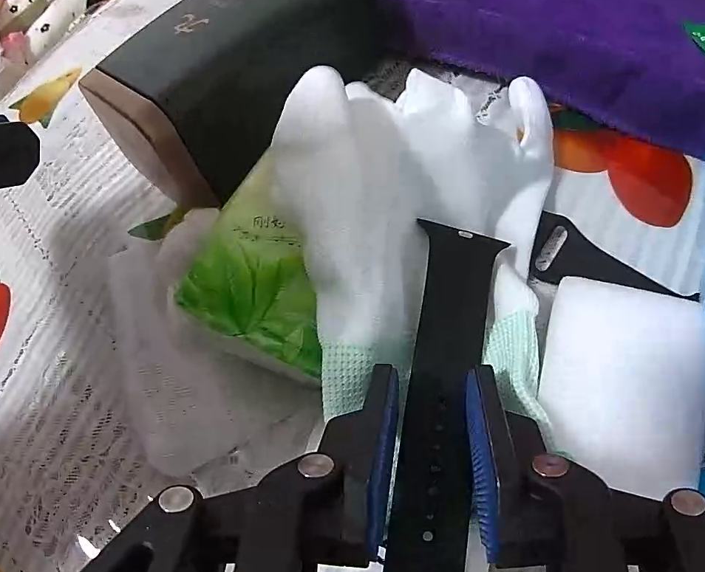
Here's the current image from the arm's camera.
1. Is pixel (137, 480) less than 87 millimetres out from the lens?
no
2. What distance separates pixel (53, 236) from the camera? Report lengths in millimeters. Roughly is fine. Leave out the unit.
207
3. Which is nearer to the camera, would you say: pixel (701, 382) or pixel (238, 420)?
pixel (701, 382)
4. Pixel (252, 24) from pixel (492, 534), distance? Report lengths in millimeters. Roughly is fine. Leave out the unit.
176
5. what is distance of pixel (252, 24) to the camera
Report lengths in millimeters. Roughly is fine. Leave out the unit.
151
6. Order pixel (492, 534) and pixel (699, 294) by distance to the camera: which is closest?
pixel (492, 534)
